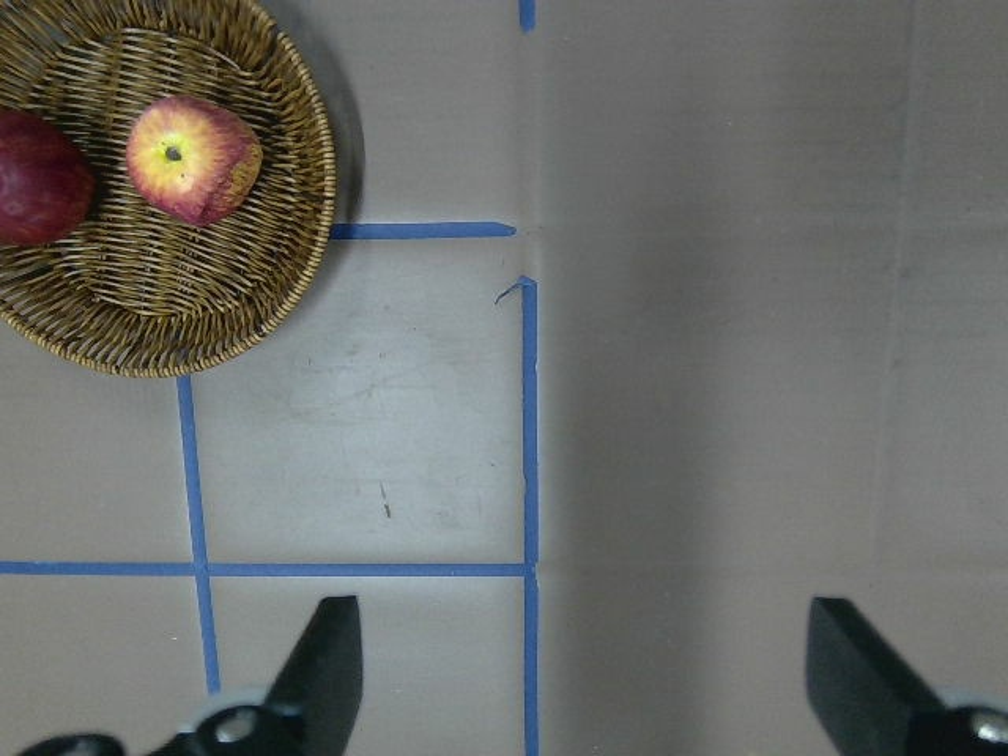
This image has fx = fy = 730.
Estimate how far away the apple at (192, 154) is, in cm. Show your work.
Physical span ≈ 6.7 cm
Opposite edges: (164, 211), (217, 106)
Span in the image = √((217 - 164)² + (211 - 106)²) = 118 px
Depth = focal length × physical span / span in the image = 730 × 6.7 / 118 = 41.4 cm
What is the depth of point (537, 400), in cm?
49.5
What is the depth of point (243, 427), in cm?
50.3
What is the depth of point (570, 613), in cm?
52.1
